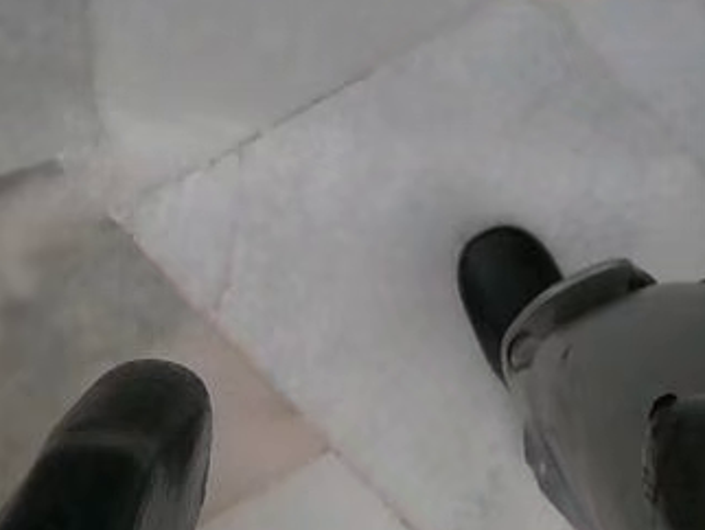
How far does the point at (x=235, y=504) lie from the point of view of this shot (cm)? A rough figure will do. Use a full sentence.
The depth at the point at (x=235, y=504) is 66 cm.
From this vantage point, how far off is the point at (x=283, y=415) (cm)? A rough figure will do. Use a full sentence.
In camera coordinates, the point at (x=283, y=415) has a depth of 65 cm.
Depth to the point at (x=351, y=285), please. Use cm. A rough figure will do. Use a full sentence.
The camera sees the point at (x=351, y=285) at a depth of 64 cm.
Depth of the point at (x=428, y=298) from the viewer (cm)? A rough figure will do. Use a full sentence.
The distance between the lens and the point at (x=428, y=298) is 63 cm.
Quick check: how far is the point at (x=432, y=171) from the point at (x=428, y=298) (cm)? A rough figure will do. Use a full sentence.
The point at (x=432, y=171) and the point at (x=428, y=298) sit about 9 cm from each other.
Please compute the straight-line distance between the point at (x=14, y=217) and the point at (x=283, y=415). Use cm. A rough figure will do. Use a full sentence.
Taking depth into account, the point at (x=14, y=217) and the point at (x=283, y=415) are 25 cm apart.
